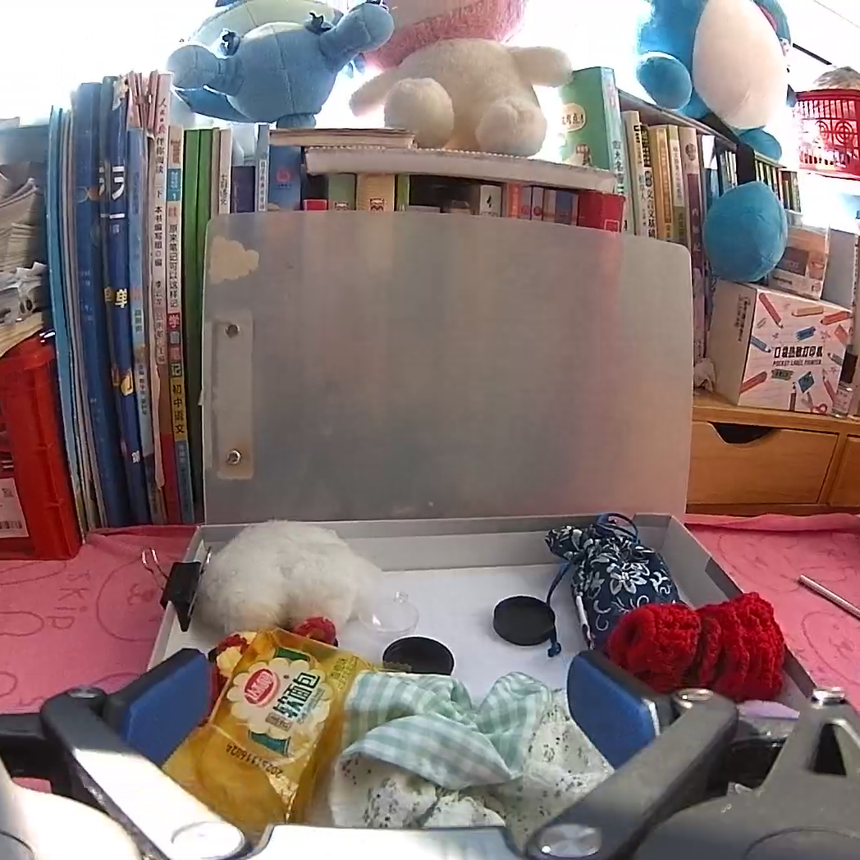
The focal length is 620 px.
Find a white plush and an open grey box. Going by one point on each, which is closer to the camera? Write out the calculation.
White plush: pixel (285, 574), depth ≈ 29.7 cm
Open grey box: pixel (711, 565), depth ≈ 32.7 cm
Depths: 29.7 < 32.7
Answer: white plush
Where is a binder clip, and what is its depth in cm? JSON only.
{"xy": [182, 583], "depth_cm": 29.0}
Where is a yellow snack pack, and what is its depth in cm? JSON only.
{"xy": [269, 723], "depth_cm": 19.6}
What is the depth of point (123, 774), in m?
0.07
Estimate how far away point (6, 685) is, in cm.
25.7
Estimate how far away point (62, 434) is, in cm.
34.6
